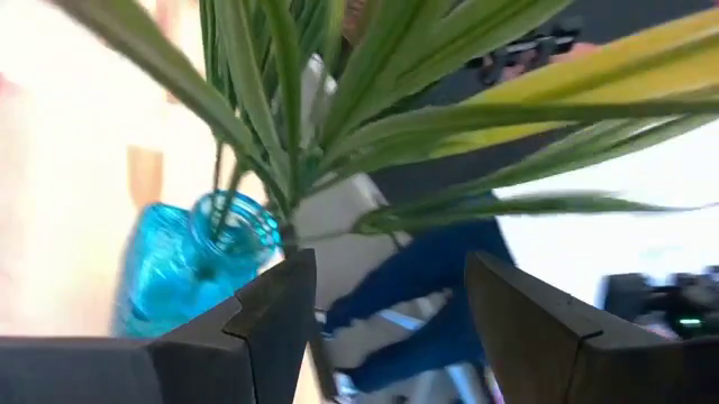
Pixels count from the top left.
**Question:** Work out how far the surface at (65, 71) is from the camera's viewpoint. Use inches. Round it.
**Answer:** ~13 in

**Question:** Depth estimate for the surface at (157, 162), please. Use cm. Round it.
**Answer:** ~33 cm

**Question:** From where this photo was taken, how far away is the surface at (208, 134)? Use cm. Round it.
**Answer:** ~40 cm

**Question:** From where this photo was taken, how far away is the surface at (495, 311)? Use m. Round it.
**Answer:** ~0.09 m

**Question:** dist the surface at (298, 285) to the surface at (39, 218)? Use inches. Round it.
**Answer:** ~10 in

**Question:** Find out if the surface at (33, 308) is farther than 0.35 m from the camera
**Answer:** no

